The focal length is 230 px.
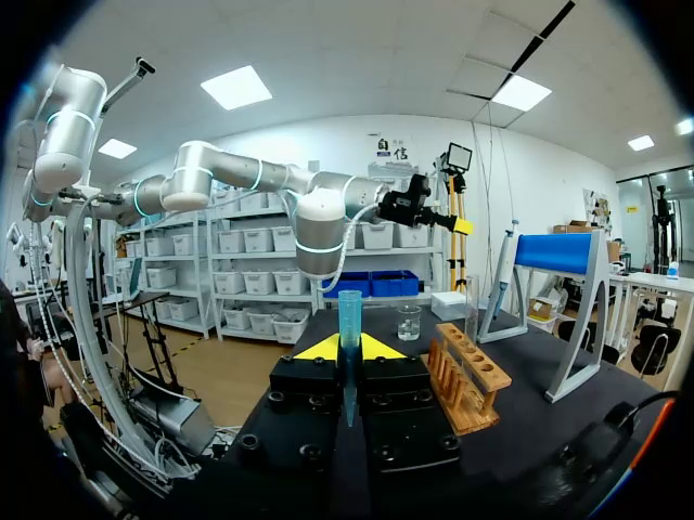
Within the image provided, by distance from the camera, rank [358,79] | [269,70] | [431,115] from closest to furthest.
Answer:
1. [269,70]
2. [358,79]
3. [431,115]

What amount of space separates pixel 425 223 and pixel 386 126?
254.4 centimetres

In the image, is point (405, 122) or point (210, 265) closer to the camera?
point (210, 265)

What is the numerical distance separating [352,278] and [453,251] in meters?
1.058

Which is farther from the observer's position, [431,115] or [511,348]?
[431,115]

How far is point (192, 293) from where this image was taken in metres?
2.105

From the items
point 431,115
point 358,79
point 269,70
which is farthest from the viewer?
point 431,115

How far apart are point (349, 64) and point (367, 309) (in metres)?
2.055

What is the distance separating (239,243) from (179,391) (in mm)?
1539

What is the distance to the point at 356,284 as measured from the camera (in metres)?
1.951

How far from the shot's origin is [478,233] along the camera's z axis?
2469 mm

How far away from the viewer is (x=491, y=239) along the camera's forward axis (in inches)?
97.53

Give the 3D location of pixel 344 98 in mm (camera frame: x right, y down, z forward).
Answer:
(-82, -1721, 2124)

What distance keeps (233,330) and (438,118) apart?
354.1 cm

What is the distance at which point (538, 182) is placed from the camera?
2406 millimetres

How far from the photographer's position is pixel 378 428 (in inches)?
2.33

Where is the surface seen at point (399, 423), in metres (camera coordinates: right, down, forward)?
(0.016, 0.058, 0.061)

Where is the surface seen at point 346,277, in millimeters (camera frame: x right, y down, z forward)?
(-55, 263, 2403)

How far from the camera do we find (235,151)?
2.583 meters

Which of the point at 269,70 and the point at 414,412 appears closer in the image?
the point at 414,412

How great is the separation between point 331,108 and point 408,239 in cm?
181.3

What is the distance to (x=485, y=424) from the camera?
205 millimetres

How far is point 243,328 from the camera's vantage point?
2150mm
